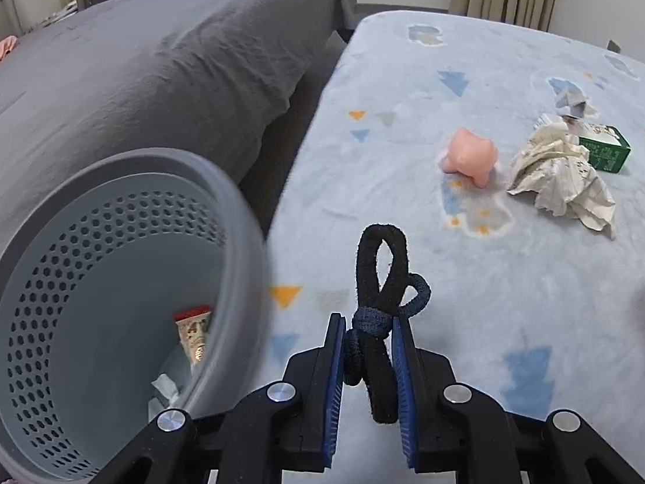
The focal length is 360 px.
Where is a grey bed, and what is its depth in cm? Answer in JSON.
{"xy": [106, 89], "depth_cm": 32.9}
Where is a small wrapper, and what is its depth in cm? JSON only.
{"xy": [194, 328], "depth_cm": 36.3}
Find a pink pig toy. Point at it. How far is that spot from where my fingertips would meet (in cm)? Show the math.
Where the fingertips would meet: at (368, 328), depth ~ 13.1 cm
Pink pig toy: at (468, 156), depth ~ 21.6 cm
Ahead = object depth - fingertip depth = 21.6 - 13.1 = 8.5 cm
Right of the fingertips ~ 6.3 cm
Down from the fingertips ~ -8.4 cm
Distance = sqrt(ahead**2 + right**2 + down**2) = sqrt(8.5**2 + 6.3**2 + (-8.4)**2) = 13.5 cm
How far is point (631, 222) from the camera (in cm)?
22.6
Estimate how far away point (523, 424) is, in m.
0.067
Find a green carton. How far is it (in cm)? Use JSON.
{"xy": [608, 148], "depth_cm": 24.3}
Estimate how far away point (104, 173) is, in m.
0.239
